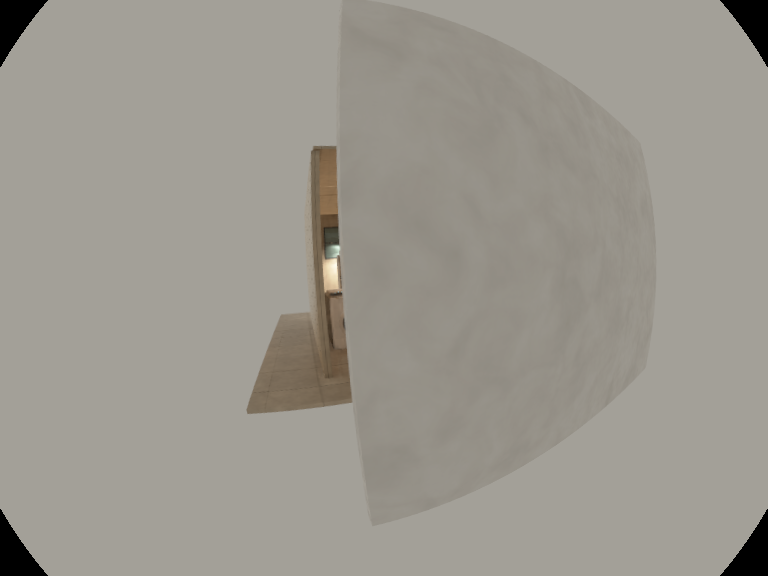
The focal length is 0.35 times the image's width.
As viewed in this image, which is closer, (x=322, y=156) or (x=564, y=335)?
(x=564, y=335)

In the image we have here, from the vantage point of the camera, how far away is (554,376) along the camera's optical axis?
1298mm

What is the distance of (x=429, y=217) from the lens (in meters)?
0.966

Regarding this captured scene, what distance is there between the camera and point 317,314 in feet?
9.891

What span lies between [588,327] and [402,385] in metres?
1.341

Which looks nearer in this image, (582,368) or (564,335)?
(564,335)

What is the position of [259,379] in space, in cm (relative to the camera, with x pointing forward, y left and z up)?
(297.3, 156.6, -115.1)

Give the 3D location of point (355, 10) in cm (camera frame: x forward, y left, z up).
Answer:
(78.2, 13.8, 134.2)

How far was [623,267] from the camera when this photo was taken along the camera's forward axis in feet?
5.054

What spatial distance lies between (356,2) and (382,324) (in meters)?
1.571

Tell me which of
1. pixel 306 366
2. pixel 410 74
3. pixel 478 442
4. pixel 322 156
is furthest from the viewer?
pixel 306 366

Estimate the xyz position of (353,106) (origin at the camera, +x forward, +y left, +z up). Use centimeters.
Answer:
(84.1, 11.5, 68.5)

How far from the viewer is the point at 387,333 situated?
949 mm

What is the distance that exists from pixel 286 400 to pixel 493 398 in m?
2.136

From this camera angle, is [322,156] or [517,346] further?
[322,156]

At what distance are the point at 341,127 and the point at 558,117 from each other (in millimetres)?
1420

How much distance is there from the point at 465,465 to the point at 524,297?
3.021 ft

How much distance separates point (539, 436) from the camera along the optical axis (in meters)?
1.329

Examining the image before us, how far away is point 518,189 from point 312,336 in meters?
4.633

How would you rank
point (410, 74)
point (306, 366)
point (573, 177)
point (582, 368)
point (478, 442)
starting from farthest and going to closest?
point (306, 366)
point (582, 368)
point (573, 177)
point (478, 442)
point (410, 74)

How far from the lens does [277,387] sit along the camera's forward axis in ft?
9.108

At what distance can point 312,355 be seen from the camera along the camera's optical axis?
3907 mm

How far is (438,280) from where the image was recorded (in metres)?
0.996
